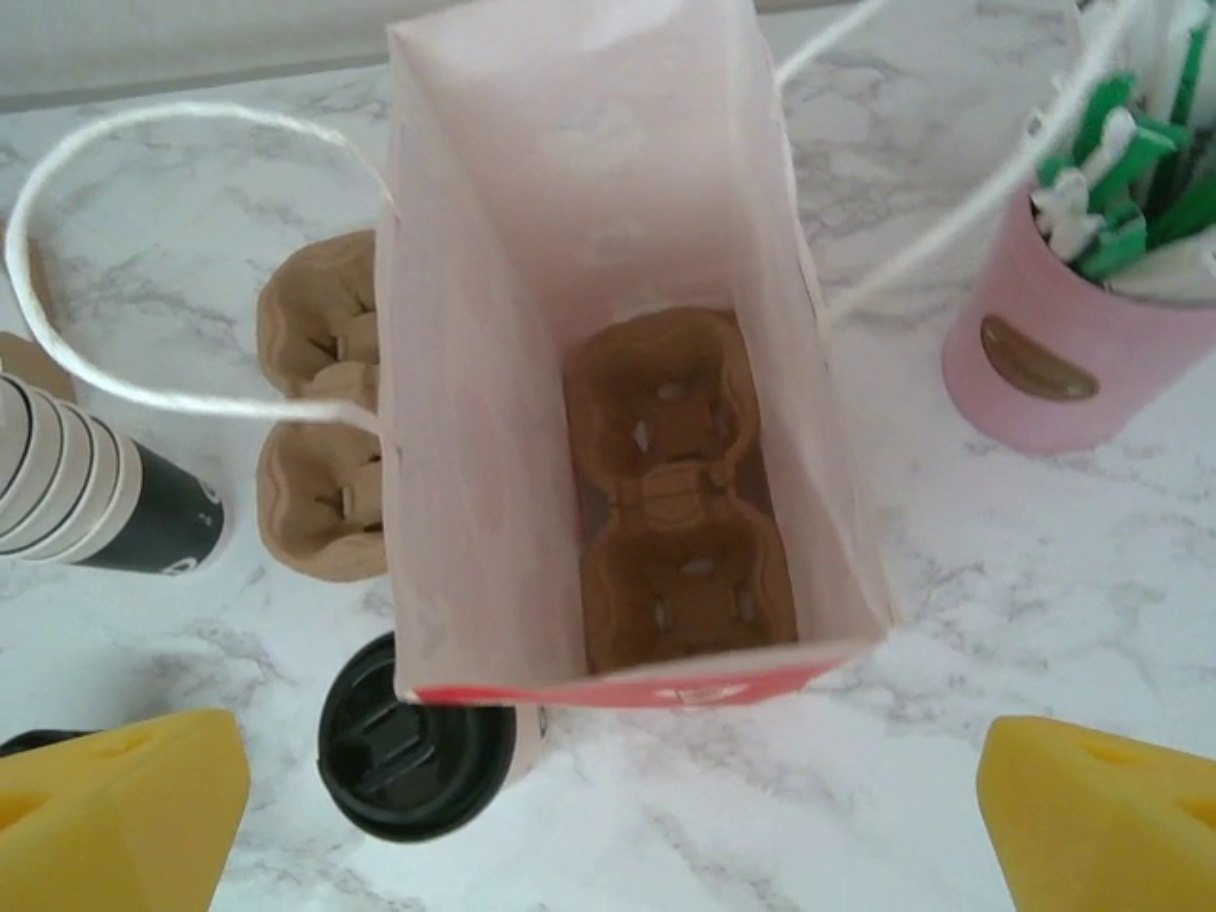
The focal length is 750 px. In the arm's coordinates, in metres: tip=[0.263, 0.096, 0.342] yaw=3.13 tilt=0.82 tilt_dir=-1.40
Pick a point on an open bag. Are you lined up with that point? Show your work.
Open bag: at (618, 247)
Spot straight below the gripper: (734, 751)
Offset right in the image ~ -0.038 m
Offset up in the image ~ 0.230 m
Image right, in the arm's axes = (cos(yaw), sin(yaw)) = (cos(3.13), sin(3.13)) = (-1.000, 0.012)
Image up, in the arm's axes = (-sin(yaw), cos(yaw)) = (-0.012, -1.000)
Move = offset right * image right + offset up * image up = -0.038 * (-1.000, 0.012) + 0.230 * (-0.012, -1.000) = (0.035, -0.230) m
Target = tip + move = (0.263, 0.096) + (0.035, -0.230) = (0.298, -0.134) m
Length of the move = sqrt(0.035**2 + (-0.230)**2) = 0.233 m
Lined up (within 0.02 m)? 0.233 >= 0.02, so no
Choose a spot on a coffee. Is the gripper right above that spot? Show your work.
Coffee: at (409, 741)
Spot straight below the gripper: (734, 751)
Offset right in the image ~ -0.127 m
Offset up in the image ~ 0.003 m
Image right, in the arm's axes = (cos(yaw), sin(yaw)) = (cos(3.13), sin(3.13)) = (-1.000, 0.012)
Image up, in the arm's axes = (-sin(yaw), cos(yaw)) = (-0.012, -1.000)
Move = offset right * image right + offset up * image up = -0.127 * (-1.000, 0.012) + 0.003 * (-0.012, -1.000) = (0.127, -0.005) m
Target = tip + move = (0.263, 0.096) + (0.127, -0.005) = (0.390, 0.091) m
Length of the move = sqrt(0.127**2 + (-0.005)**2) = 0.127 m
Lined up (within 0.02 m)? 0.127 >= 0.02, so no
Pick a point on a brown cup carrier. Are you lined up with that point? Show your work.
Brown cup carrier: at (675, 504)
Spot straight below the gripper: (734, 751)
Offset right in the image ~ -0.022 m
Offset up in the image ~ 0.122 m
Image right, in the arm's axes = (cos(yaw), sin(yaw)) = (cos(3.13), sin(3.13)) = (-1.000, 0.012)
Image up, in the arm's axes = (-sin(yaw), cos(yaw)) = (-0.012, -1.000)
Move = offset right * image right + offset up * image up = -0.022 * (-1.000, 0.012) + 0.122 * (-0.012, -1.000) = (0.021, -0.122) m
Target = tip + move = (0.263, 0.096) + (0.021, -0.122) = (0.284, -0.026) m
Length of the move = sqrt(0.021**2 + (-0.122)**2) = 0.124 m
Lined up (within 0.02 m)? 0.124 >= 0.02, so no
